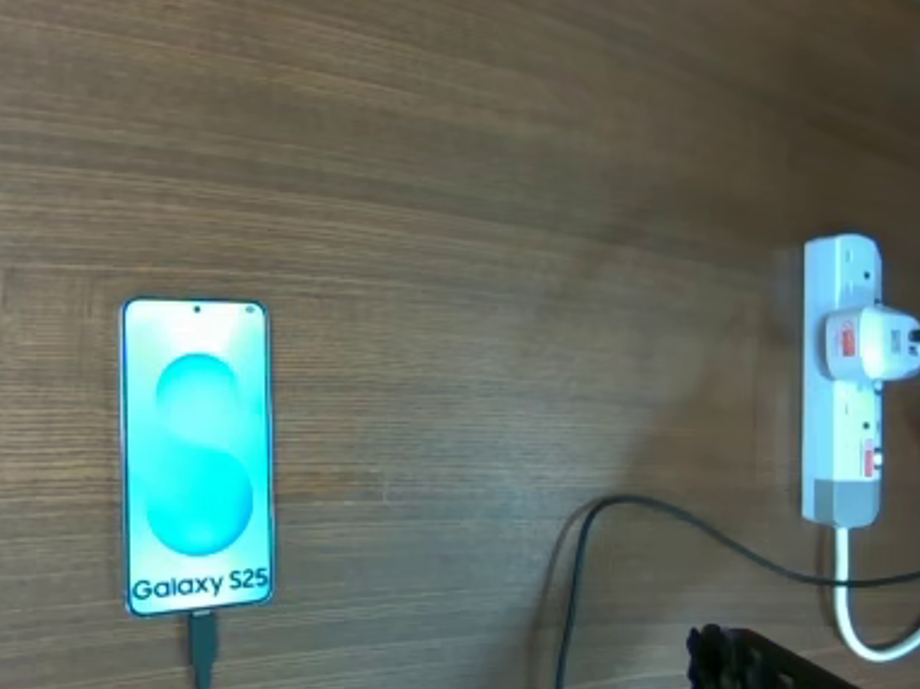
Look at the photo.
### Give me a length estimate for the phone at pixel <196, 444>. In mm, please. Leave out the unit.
143

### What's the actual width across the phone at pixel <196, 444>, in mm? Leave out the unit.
69

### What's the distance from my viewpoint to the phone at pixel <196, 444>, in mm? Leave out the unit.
368

